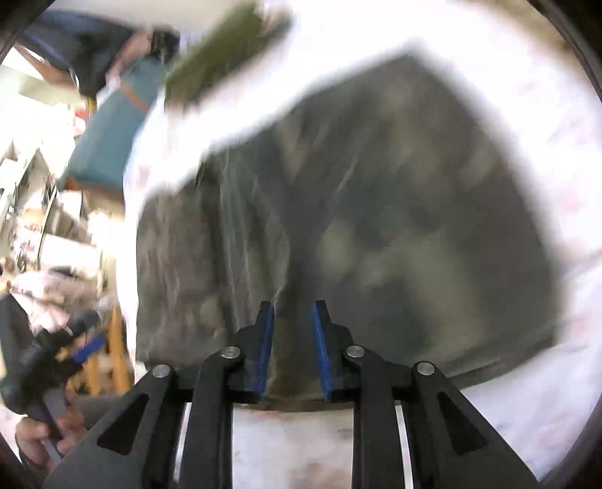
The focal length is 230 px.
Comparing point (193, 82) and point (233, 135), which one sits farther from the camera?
point (193, 82)

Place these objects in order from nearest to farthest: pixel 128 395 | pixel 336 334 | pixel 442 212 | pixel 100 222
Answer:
1. pixel 128 395
2. pixel 336 334
3. pixel 442 212
4. pixel 100 222

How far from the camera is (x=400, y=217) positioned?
0.454 feet

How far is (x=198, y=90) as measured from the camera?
13.96 inches

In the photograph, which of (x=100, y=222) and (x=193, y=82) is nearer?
(x=193, y=82)

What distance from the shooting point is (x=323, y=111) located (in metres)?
0.188

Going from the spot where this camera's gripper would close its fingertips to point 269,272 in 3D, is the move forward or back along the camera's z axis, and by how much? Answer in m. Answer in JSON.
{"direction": "forward", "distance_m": 0.047}

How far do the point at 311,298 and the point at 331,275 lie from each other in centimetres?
2.1

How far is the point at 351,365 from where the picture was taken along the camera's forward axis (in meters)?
0.073

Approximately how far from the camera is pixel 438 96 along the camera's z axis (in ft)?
0.430

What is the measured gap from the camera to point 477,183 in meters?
0.112

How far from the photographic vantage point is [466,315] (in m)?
0.105

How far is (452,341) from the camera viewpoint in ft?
0.349

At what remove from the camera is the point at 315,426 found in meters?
0.136

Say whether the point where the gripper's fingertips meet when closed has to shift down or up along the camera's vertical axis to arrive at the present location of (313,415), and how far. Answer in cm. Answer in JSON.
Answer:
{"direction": "down", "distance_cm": 8.7}

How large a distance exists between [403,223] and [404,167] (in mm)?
41

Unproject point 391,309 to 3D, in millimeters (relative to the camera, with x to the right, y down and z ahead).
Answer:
(61, 36, 131)

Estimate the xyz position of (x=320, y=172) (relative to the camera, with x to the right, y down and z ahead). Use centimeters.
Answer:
(2.1, -6.1, 17.4)

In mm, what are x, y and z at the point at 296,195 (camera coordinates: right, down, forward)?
(2, -44, 181)

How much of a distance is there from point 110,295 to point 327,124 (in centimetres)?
183.2

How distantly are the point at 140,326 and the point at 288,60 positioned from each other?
0.422 meters

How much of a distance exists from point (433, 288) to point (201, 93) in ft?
1.622

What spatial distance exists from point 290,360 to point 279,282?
0.060 metres

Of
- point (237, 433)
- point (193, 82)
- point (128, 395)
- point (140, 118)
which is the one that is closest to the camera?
point (128, 395)

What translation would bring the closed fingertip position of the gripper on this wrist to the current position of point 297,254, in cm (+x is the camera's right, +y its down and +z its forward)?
(0.2, -3.4, 4.1)

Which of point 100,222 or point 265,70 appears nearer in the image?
point 265,70

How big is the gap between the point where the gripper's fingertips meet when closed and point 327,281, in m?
0.038
